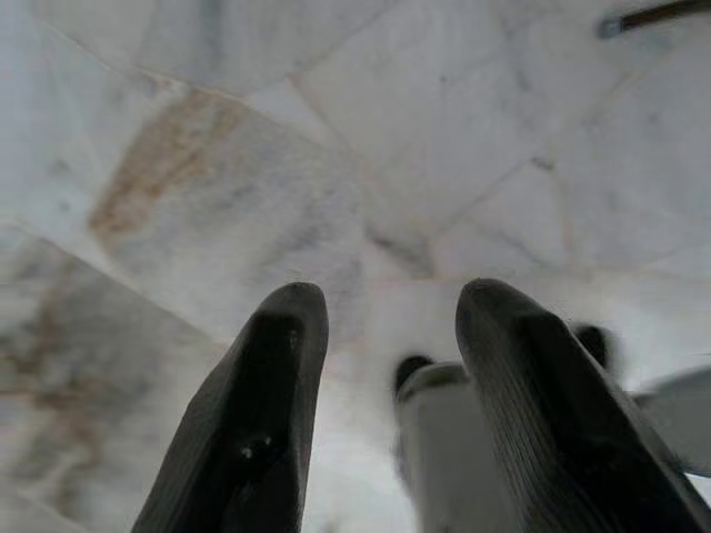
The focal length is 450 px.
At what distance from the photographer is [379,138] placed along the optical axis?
0.68 m

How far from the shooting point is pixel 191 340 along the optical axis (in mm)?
659

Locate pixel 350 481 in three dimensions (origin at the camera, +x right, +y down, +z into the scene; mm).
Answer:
(-14, 303, 637)

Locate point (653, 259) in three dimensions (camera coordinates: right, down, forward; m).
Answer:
(0.427, -0.012, 0.655)

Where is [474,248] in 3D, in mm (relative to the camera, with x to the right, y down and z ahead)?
(167, -28, 660)

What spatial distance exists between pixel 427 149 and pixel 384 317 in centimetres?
25.7

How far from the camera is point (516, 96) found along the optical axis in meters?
0.68

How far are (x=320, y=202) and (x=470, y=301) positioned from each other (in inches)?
23.18

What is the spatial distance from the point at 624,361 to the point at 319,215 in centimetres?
48.5

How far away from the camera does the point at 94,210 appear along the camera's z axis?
682 mm

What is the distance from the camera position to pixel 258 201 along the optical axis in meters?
0.67

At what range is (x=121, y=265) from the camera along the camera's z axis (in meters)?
0.67

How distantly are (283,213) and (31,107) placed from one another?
1.522 feet

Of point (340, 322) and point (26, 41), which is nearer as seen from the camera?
point (340, 322)

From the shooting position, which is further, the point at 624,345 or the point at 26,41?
the point at 26,41

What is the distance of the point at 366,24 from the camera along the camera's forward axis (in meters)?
0.70

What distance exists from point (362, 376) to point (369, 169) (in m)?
0.30

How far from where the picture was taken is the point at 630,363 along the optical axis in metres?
0.64

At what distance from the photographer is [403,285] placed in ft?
2.15

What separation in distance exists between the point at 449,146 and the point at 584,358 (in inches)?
25.47

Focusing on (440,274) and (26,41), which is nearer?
(440,274)
